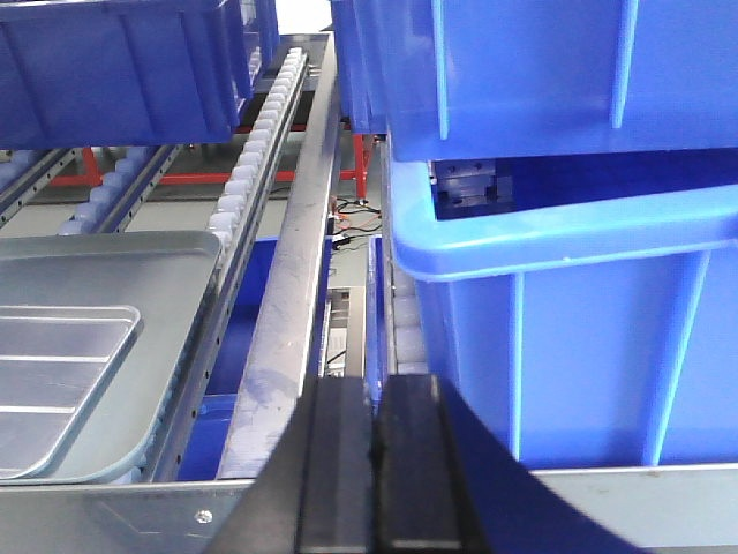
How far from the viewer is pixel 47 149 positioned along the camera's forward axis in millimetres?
743

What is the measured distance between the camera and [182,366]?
1.277 feet

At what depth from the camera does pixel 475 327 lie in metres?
0.233

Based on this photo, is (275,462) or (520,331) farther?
(520,331)

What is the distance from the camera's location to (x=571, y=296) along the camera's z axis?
222 mm

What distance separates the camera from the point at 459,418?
0.313 feet

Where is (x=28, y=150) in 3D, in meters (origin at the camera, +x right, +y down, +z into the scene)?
(-0.424, -0.133, 0.719)

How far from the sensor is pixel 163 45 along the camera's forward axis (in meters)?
0.635

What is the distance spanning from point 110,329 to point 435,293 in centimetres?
27.1

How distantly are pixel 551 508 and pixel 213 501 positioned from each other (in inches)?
9.53

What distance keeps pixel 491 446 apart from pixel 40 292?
0.454 m

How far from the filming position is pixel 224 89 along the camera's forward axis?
2.220ft

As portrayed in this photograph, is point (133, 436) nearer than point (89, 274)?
Yes

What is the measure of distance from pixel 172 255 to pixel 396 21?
323mm

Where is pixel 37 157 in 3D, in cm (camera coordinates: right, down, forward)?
(-41.6, -12.6, 72.6)

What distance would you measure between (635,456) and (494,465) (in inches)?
9.30

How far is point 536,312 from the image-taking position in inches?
8.87

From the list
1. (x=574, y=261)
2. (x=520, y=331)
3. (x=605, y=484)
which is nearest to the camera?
(x=574, y=261)

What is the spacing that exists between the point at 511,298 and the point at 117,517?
0.714ft

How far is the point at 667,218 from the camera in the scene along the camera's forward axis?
196 millimetres

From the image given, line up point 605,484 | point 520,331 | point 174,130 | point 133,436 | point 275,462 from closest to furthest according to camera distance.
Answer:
point 275,462 → point 520,331 → point 605,484 → point 133,436 → point 174,130

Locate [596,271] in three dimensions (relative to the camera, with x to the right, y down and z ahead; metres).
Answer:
(0.086, 0.005, 0.215)

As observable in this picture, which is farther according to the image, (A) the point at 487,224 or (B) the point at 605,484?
(B) the point at 605,484
